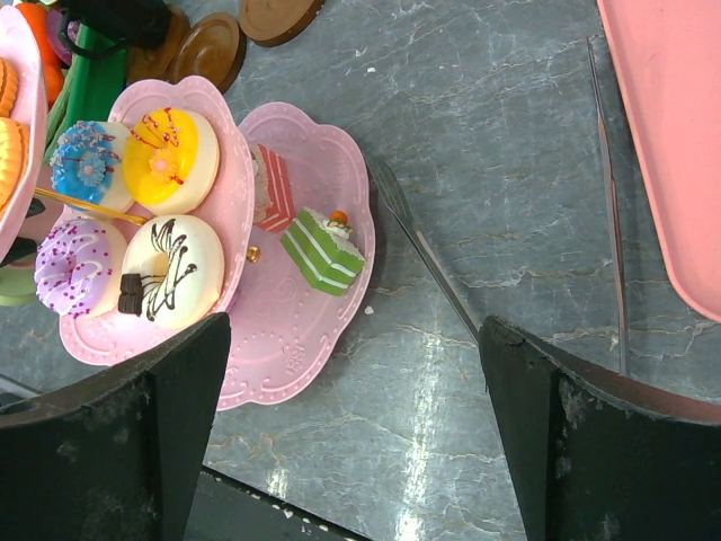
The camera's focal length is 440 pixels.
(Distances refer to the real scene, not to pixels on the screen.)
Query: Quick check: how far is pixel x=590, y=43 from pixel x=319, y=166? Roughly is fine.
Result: 21 cm
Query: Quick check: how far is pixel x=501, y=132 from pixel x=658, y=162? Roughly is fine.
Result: 10 cm
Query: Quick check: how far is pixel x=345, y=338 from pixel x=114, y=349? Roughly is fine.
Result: 16 cm
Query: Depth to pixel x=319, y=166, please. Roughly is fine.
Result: 37 cm
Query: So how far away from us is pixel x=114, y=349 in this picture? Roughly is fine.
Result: 29 cm
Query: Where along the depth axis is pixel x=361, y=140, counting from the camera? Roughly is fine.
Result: 36 cm
